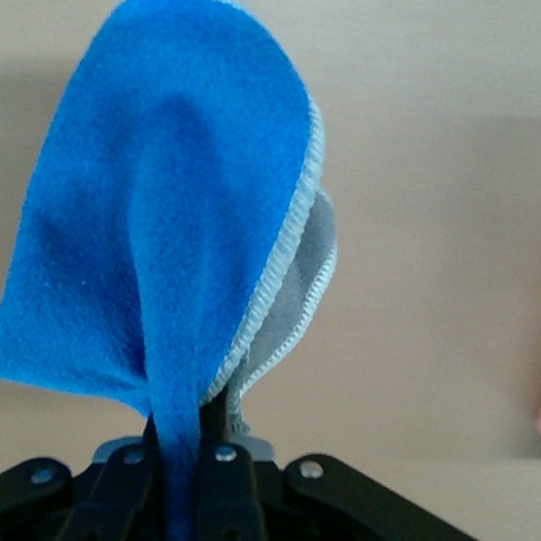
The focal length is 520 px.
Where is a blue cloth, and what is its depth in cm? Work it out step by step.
Position in the image: (175, 184)
Edges: (83, 393), (275, 43)
Size in the image = sqrt((275 - 83)^2 + (393 - 43)^2) = 399 px
Real size ≈ 12.3 cm
Depth = focal length * real size / size in the image = 520 * 12.3 / 399 = 16.0 cm
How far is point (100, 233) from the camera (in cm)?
16.7
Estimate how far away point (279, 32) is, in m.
0.375
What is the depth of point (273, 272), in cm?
14.4
